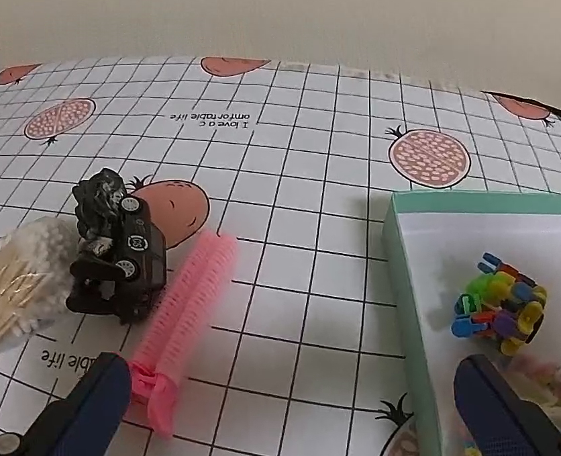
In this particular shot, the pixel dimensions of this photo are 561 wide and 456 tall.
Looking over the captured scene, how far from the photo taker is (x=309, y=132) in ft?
1.01

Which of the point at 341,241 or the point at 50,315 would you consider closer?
the point at 50,315

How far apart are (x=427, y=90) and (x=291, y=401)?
0.30 meters

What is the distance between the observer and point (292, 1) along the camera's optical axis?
378 millimetres

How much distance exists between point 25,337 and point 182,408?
0.337 ft

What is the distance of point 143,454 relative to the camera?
157 millimetres

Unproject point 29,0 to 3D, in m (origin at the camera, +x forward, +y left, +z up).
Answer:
(0.402, 0.325, 0.297)

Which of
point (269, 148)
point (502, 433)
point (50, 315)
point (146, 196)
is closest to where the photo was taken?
point (502, 433)

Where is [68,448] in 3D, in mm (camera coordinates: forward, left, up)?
(68, 44, -45)

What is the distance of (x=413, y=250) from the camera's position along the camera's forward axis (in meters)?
0.23

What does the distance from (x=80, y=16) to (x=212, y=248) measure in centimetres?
39.8

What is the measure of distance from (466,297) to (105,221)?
18.8 centimetres

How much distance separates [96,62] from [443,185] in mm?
383

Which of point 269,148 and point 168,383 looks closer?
point 168,383

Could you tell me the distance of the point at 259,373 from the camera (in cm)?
18.5

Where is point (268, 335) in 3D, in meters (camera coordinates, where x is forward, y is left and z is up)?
(0.198, 0.006, -0.053)

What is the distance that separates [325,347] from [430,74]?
0.34 m

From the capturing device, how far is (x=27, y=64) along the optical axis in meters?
0.43

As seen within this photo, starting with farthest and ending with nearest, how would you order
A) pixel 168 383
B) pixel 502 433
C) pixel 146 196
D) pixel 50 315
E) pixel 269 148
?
pixel 269 148
pixel 146 196
pixel 50 315
pixel 168 383
pixel 502 433

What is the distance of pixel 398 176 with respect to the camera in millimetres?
275

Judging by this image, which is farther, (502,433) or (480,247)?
(480,247)

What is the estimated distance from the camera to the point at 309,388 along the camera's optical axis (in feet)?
0.59

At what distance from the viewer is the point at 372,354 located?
7.48 inches
